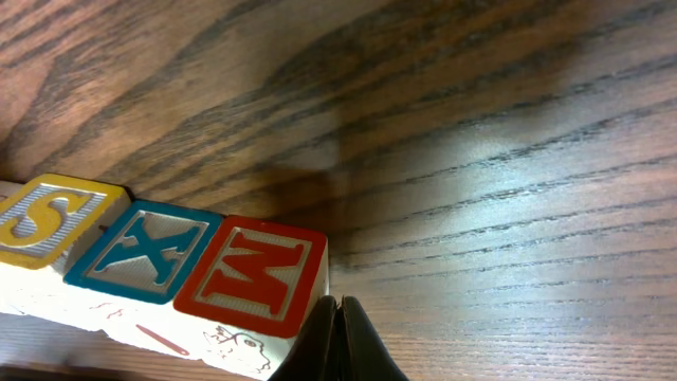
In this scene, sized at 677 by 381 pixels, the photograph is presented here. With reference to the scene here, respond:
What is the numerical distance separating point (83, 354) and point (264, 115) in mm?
274

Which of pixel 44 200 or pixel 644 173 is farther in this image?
pixel 44 200

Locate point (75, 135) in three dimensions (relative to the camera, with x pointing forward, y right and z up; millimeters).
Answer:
(90, -69, 14)

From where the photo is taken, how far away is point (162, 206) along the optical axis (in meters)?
0.100

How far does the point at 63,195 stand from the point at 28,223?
1.1cm

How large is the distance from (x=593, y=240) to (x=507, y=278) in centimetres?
2.2

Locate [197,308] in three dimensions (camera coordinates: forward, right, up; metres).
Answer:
(0.079, -0.032, -0.028)

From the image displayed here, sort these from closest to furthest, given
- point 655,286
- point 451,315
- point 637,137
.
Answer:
1. point 637,137
2. point 655,286
3. point 451,315

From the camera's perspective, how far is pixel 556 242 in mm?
77

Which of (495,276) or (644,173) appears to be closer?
(644,173)

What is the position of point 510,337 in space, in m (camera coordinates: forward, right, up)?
(0.107, 0.055, -0.047)

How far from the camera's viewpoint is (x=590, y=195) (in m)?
0.067

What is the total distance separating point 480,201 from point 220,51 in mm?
61

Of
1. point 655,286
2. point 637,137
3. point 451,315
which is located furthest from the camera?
point 451,315

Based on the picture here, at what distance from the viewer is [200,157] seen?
0.085 m

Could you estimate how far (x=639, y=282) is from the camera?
8.0 cm

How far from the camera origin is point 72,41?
0.070 metres

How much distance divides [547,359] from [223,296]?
0.105m

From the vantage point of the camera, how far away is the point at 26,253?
0.086m

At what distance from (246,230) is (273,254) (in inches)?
0.44

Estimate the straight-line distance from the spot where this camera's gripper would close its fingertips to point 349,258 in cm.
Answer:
1.6

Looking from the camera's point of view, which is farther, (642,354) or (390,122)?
(642,354)

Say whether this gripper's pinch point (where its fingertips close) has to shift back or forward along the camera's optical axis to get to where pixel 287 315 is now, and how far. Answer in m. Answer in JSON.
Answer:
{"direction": "back", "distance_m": 0.017}

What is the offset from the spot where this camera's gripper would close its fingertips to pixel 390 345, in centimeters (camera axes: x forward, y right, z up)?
(3.4, 2.1, -2.4)

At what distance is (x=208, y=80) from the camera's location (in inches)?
2.74

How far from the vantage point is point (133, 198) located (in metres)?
0.102

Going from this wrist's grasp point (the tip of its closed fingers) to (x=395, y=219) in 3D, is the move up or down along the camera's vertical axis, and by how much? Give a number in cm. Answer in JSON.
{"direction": "up", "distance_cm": 2.7}
